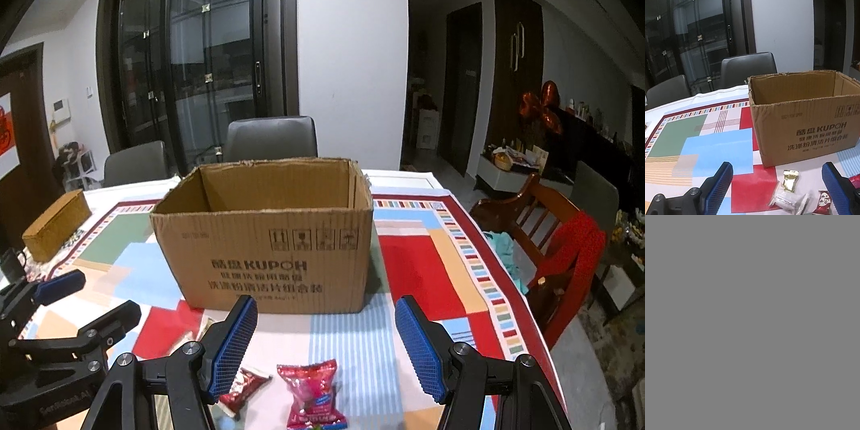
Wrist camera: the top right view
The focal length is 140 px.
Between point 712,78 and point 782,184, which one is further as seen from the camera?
point 712,78

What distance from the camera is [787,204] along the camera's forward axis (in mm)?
178

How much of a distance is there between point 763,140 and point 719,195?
15.1 cm

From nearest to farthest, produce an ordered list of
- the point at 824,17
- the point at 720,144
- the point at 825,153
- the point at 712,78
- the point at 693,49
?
the point at 825,153
the point at 720,144
the point at 693,49
the point at 712,78
the point at 824,17

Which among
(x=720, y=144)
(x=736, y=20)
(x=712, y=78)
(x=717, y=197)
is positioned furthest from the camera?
(x=712, y=78)

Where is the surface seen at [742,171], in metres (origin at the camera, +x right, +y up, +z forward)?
(-0.026, -0.137, 0.276)

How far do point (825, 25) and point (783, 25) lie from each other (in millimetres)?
2470

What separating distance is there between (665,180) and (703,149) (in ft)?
0.488

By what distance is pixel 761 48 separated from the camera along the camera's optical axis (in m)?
1.293

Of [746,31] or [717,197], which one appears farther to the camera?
[746,31]

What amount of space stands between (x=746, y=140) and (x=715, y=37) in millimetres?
1353

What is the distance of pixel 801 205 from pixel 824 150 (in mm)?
131

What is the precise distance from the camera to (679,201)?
0.210 ft

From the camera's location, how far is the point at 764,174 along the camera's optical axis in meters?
0.259

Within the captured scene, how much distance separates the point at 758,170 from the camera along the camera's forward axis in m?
0.269

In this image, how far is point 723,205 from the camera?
0.213m

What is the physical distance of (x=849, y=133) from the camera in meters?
0.230

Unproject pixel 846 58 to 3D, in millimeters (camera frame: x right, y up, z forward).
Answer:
(1766, 1044, 2148)

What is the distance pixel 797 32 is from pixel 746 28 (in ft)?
1.645

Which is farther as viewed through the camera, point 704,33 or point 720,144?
point 704,33

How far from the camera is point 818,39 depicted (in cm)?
301.2

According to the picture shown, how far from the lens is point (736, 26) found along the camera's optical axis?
125.6 cm

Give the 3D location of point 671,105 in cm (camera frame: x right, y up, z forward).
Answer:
(-47.4, 2.8, 69.9)
